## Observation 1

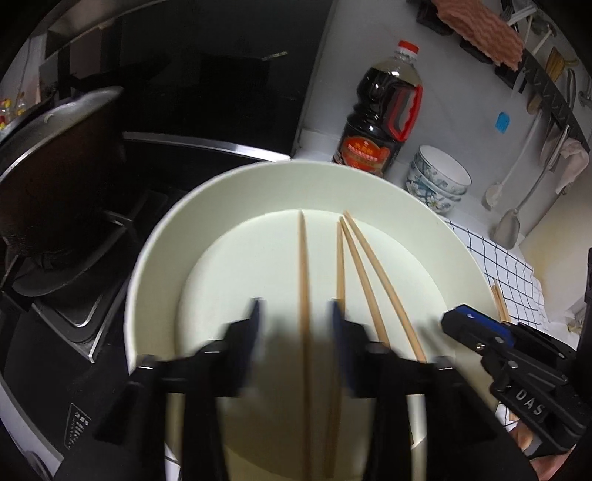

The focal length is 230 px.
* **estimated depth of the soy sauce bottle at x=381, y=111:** 27 cm
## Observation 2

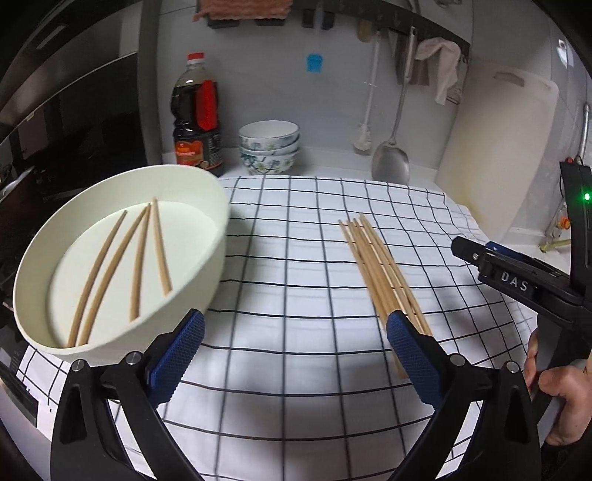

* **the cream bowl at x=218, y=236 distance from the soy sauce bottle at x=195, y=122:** 31 cm
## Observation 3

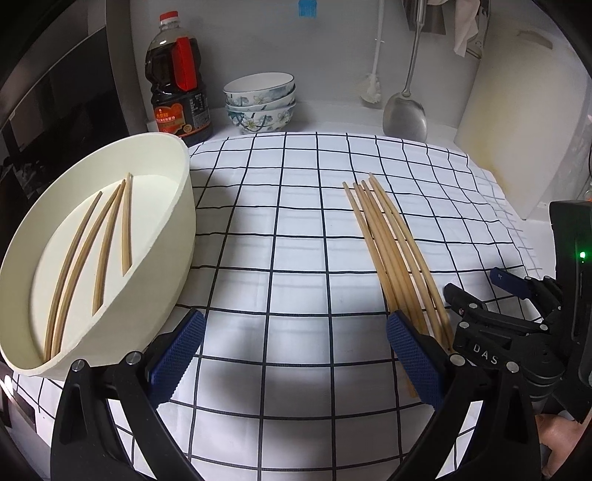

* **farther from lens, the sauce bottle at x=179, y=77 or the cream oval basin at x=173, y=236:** the sauce bottle
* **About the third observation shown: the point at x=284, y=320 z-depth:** 16 cm
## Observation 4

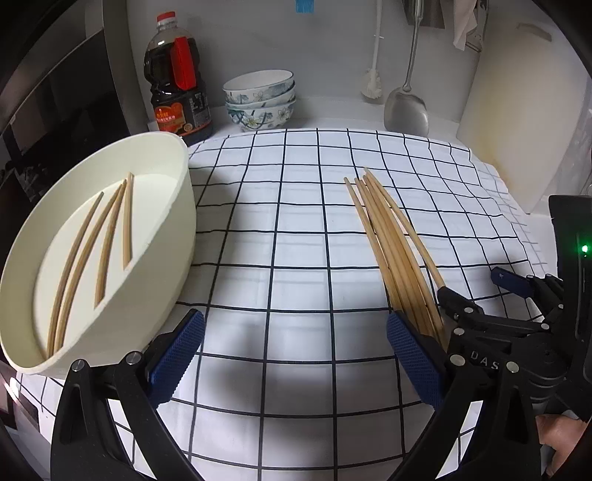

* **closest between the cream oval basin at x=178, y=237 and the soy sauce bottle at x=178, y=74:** the cream oval basin
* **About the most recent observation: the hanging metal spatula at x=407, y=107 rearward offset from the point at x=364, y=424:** 19 cm
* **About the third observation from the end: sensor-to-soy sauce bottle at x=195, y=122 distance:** 34 cm
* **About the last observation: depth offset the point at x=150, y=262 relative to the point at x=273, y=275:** -8 cm
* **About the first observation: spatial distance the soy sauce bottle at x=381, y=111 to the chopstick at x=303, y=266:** 25 cm
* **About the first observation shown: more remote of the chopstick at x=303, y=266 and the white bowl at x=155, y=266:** the chopstick
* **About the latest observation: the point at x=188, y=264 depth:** 17 cm
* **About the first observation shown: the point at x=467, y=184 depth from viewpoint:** 30 cm
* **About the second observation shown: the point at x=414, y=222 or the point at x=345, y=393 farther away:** the point at x=414, y=222
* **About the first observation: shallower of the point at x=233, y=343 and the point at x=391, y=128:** the point at x=233, y=343
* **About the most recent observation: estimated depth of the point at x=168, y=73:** 23 cm
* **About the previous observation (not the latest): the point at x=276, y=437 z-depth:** 11 cm
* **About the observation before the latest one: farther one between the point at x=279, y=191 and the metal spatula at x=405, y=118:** the metal spatula at x=405, y=118
